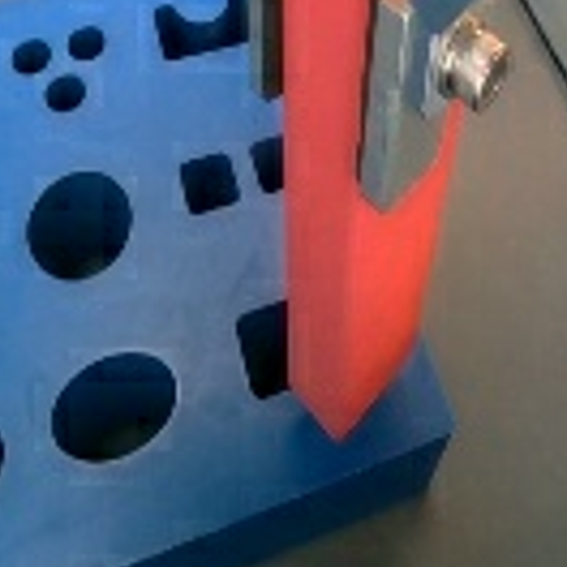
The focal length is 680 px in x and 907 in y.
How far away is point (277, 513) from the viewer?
9.56 inches

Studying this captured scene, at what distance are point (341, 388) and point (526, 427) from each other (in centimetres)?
13.2

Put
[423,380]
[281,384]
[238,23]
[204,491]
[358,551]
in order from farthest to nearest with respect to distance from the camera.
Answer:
1. [238,23]
2. [281,384]
3. [358,551]
4. [423,380]
5. [204,491]

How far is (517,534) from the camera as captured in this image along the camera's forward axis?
0.287 m

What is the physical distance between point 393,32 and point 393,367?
0.440 ft

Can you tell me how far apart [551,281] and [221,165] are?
17.4 centimetres

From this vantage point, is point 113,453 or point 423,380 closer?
point 423,380

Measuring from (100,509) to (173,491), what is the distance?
0.025m

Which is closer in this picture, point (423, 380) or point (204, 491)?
point (204, 491)

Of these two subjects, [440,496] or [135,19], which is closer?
[440,496]

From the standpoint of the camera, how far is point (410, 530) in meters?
0.286

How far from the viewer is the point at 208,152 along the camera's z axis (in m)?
0.301

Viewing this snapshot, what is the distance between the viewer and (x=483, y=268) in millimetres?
342

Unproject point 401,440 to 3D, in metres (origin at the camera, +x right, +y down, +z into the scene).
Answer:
(0.044, 0.043, 0.250)

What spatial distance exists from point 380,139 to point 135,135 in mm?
190

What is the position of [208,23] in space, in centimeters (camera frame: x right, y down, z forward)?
(-3.8, -9.9, 33.8)

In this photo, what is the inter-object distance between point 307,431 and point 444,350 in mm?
101

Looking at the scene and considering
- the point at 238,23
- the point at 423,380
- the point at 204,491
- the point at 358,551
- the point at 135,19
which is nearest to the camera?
the point at 204,491

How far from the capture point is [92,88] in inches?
12.36

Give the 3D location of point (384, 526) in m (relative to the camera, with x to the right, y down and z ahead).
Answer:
(0.043, 0.077, 0.286)

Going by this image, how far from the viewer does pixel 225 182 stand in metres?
0.309

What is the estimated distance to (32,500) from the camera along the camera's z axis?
0.235 metres

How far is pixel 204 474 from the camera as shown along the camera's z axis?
24.1 cm
